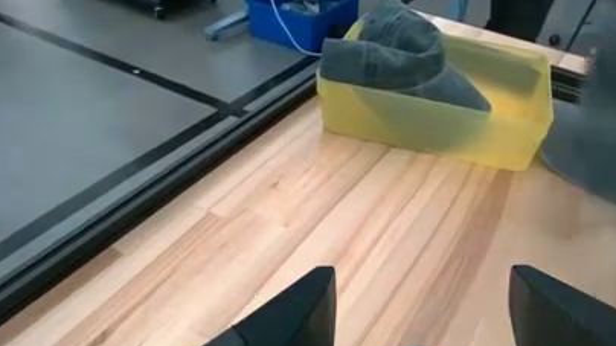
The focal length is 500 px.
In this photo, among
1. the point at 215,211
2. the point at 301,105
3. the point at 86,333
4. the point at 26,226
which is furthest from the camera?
the point at 26,226

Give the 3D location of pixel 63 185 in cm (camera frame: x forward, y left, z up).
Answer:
(198.6, 90.0, -5.0)

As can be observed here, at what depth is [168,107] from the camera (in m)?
2.429

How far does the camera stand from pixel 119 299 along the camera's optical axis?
0.392m

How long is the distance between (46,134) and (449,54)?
6.630ft

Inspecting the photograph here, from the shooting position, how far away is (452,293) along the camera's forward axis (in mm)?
388

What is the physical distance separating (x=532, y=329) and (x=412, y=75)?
463 mm

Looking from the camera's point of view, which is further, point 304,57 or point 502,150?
point 304,57

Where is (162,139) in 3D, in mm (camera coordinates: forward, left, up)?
(2219, 606, 138)

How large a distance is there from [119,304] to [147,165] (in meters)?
1.767

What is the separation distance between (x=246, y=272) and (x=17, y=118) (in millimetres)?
2281

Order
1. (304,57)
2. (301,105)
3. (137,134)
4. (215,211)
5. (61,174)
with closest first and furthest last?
(215,211) → (301,105) → (61,174) → (137,134) → (304,57)

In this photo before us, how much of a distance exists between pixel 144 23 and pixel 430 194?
2.997 m

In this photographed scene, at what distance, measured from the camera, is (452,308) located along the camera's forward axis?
1.236 ft

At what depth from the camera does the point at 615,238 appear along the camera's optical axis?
1.424ft

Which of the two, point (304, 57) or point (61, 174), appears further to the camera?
point (304, 57)

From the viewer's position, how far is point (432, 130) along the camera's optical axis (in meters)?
0.531

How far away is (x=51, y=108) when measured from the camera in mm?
2398

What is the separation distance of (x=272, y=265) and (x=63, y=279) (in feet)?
0.522

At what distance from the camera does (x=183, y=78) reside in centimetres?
264.2

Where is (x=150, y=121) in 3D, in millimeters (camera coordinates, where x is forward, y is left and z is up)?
(2335, 687, 225)

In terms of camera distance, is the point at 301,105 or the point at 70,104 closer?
the point at 301,105

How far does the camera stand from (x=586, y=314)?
2.79 inches
